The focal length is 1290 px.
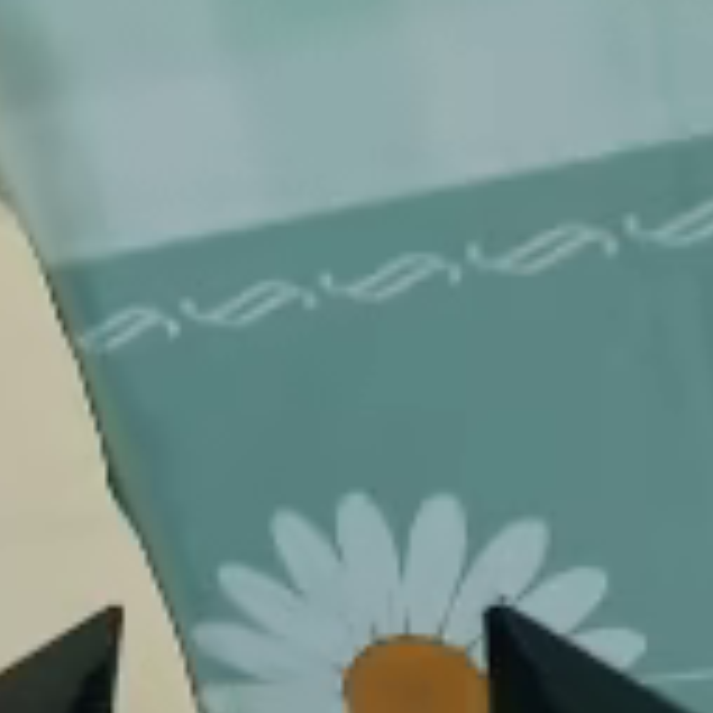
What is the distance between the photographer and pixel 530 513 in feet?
1.059

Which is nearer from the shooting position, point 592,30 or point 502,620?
point 502,620

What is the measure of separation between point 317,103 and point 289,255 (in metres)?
0.037

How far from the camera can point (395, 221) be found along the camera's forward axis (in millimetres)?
307

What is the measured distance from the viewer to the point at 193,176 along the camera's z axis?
311mm

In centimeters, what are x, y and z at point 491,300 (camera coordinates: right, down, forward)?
(3.2, -1.3, 30.9)

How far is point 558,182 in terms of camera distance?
29.8 cm

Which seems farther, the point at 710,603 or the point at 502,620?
the point at 710,603

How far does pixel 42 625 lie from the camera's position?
35.5 centimetres

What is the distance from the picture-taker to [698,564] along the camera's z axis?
32.0 cm

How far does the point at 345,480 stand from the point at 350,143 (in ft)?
0.279

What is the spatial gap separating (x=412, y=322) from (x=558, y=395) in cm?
3.9

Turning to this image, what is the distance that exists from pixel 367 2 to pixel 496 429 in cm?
10.6

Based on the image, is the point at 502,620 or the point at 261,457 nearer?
the point at 502,620

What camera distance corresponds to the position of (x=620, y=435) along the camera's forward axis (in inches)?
12.34

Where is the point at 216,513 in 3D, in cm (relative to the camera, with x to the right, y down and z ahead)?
(-3.7, 4.1, 33.6)

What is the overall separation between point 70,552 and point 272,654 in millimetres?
61

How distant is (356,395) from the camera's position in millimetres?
320

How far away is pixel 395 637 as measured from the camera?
1.112 feet

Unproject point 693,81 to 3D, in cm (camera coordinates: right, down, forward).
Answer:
(7.3, -6.0, 28.7)
